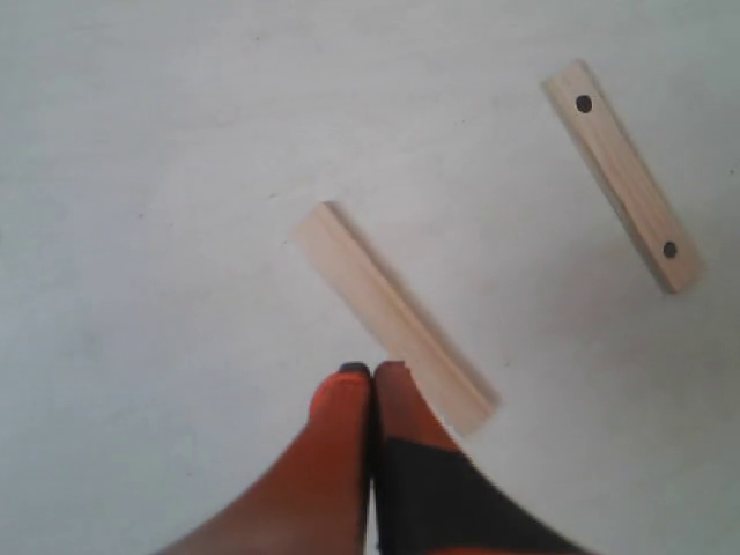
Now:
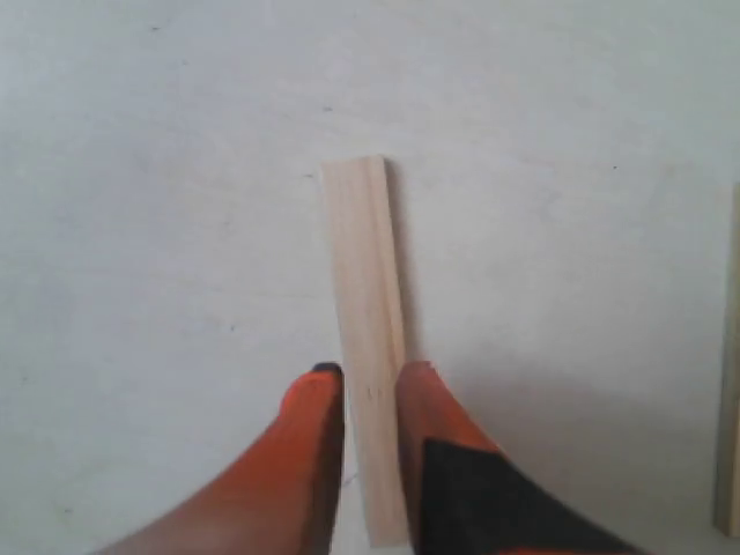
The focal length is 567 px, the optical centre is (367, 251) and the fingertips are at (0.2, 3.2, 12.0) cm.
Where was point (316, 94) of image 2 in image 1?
[262, 188]
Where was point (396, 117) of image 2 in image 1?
[317, 174]
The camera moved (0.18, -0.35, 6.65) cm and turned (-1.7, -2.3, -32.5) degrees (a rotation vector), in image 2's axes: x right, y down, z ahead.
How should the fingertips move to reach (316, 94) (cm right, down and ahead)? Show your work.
Match in image 1: (262, 188)
Lens distortion: small
Without the rotation = (262, 188) rotated by (1.7, 2.3, 32.5) degrees = (339, 132)
Parallax in y = 132 − 94 = 38 px
Pixels from centre = 132 − 251 = -119 px
Depth = (focal length × move down − pixels from centre × move ahead) ÷ parallax = (567 × (-0.35) − (-119) × 6.65) ÷ 38 = (-198.45 − (-791.35)) ÷ 38 = 592.9 ÷ 38 = 15.6 cm
Right of the camera = (x − centre x) × depth ÷ focal length = (316 − 367) × 15.6 ÷ 567 = -1.4 cm
Down from the camera = (y − centre y) × depth ÷ focal length = (94 − 251) × 15.6 ÷ 567 = -4.3 cm
Offset = (right, down, depth) − fingertips = (-1.4, -4.3, 15.6) − (0.2, 3.2, 12.0) = (-1.6, -7.5, 3.6) cm
Between the fingers? no
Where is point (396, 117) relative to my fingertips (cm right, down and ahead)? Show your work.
Match in image 1: (317, 174)
Lens distortion: small
Without the rotation = (317, 174) rotated by (1.7, 2.3, 32.5) degrees = (392, 149)
Parallax in y = 149 − 117 = 32 px
Pixels from centre = 149 − 251 = -102 px
Depth = (focal length × move down − pixels from centre × move ahead) ÷ parallax = (567 × (-0.35) − (-102) × 6.65) ÷ 32 = (-198.45 − (-678.3)) ÷ 32 = 479.85 ÷ 32 = 15.0 cm
Right of the camera = (x − centre x) × depth ÷ focal length = (396 − 367) × 15.0 ÷ 567 = 0.8 cm
Down from the camera = (y − centre y) × depth ÷ focal length = (117 − 251) × 15.0 ÷ 567 = -3.5 cm
Offset = (right, down, depth) − fingertips = (0.8, -3.5, 15.0) − (0.2, 3.2, 12.0) = (0.6, -6.7, 3.0) cm
Between the fingers? no
